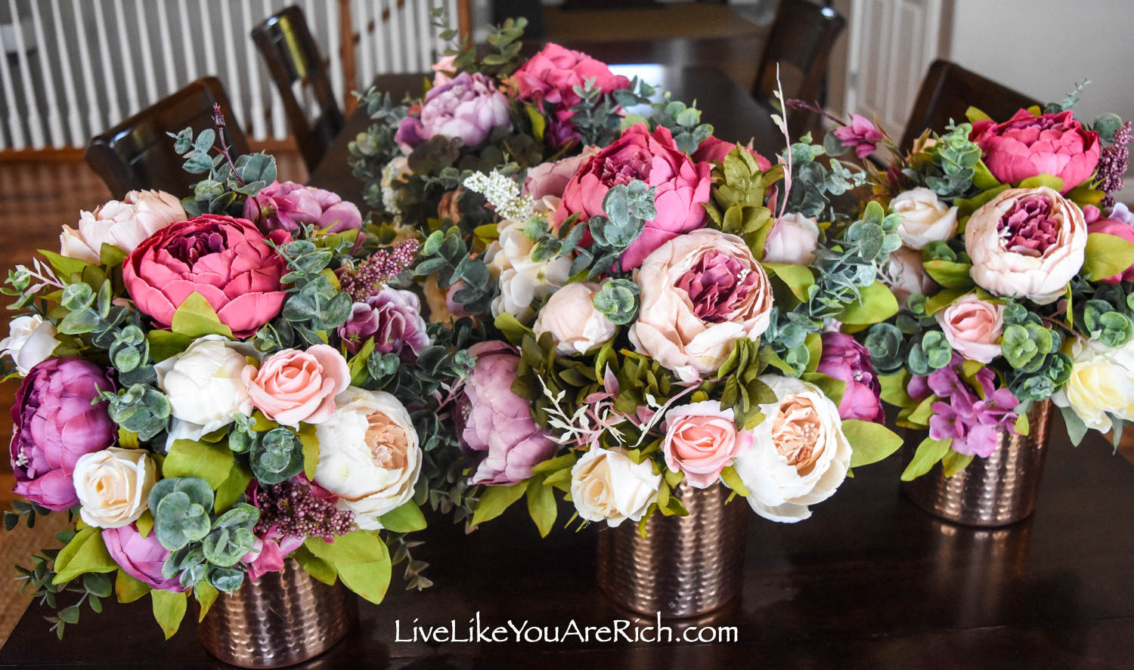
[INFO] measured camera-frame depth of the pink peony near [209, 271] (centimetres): 99.8
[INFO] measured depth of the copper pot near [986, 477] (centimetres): 125.2
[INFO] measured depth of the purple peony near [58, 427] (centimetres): 98.6
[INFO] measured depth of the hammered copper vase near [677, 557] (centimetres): 114.5
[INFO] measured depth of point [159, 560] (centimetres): 100.8
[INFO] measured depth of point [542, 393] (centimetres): 106.4
